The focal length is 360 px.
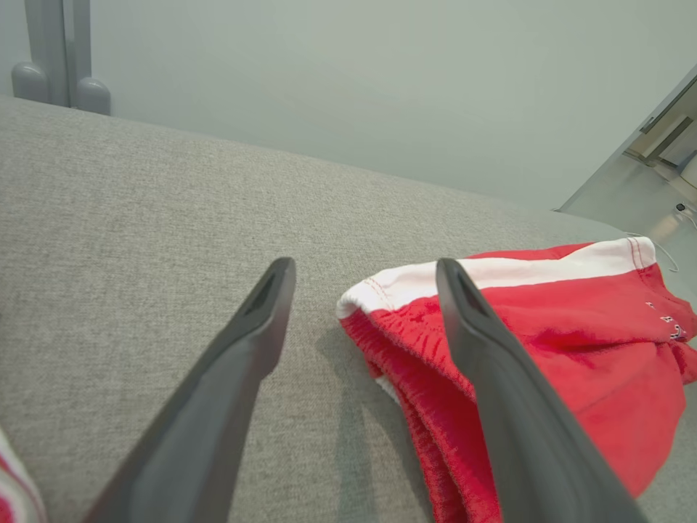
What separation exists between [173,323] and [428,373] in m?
0.10

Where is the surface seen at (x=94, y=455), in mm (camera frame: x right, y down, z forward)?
(-72, 55, 100)

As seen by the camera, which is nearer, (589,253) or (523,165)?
(589,253)

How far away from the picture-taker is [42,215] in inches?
5.72

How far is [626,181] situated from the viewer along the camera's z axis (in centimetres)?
239.4

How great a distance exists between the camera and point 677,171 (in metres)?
3.09

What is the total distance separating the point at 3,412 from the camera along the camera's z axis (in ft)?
0.32

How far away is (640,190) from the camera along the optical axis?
239.9cm

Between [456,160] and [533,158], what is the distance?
16.2 cm

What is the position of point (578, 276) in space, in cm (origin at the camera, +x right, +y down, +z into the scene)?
(16.0, 1.0, 24.3)

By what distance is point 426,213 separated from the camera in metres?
0.28

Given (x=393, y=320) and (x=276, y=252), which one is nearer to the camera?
(x=393, y=320)

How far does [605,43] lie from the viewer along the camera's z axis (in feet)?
1.69

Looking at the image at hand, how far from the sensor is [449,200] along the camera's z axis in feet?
1.07

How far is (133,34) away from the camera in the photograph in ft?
1.30

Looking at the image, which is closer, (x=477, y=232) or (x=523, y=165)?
(x=477, y=232)

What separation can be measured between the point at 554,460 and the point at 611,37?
698mm

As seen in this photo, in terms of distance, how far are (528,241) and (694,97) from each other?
3663mm

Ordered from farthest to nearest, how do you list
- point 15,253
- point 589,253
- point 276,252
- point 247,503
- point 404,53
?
point 404,53
point 589,253
point 276,252
point 15,253
point 247,503

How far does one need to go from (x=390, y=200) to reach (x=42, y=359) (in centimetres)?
22.8

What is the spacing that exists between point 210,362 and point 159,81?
1.631ft

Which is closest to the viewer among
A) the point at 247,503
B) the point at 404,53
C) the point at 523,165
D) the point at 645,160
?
the point at 247,503

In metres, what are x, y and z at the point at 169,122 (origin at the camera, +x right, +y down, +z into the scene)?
(-0.248, -0.193, 0.483)
